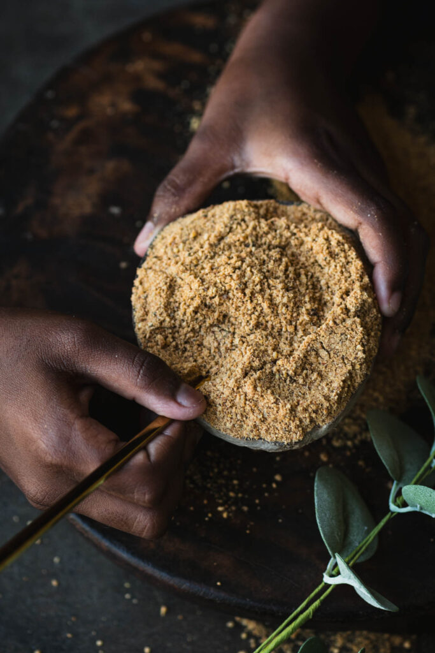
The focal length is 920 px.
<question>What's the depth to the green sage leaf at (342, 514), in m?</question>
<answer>Close to 0.42 metres.</answer>
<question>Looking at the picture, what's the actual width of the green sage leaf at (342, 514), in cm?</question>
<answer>Something like 2 centimetres.</answer>
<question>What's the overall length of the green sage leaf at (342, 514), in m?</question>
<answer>About 0.05 metres.</answer>
